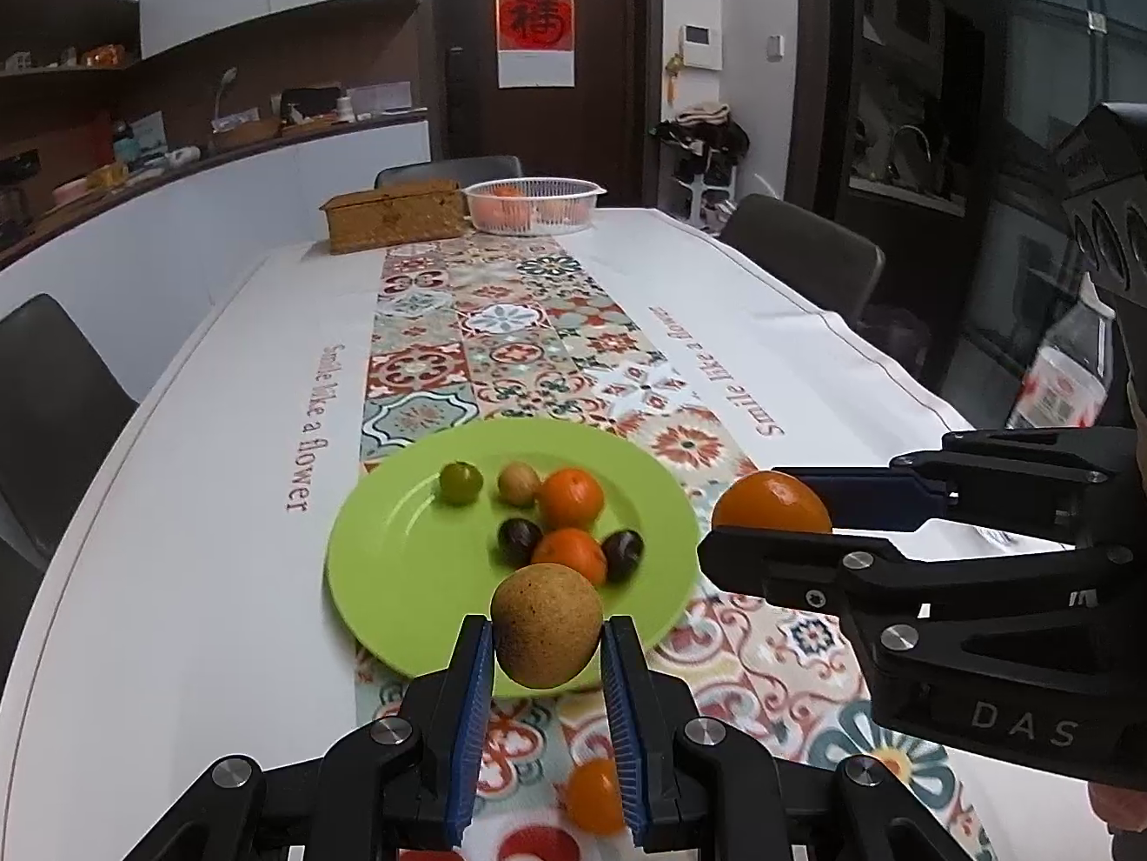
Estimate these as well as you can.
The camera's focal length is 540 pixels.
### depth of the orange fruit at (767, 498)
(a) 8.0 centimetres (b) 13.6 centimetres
b

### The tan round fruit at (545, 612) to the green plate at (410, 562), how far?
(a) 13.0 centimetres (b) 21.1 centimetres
b

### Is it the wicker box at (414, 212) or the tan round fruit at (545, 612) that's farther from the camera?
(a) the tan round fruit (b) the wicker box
b

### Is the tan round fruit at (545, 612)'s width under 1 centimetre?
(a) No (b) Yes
a

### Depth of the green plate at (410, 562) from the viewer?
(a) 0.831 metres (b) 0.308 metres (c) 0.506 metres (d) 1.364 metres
b

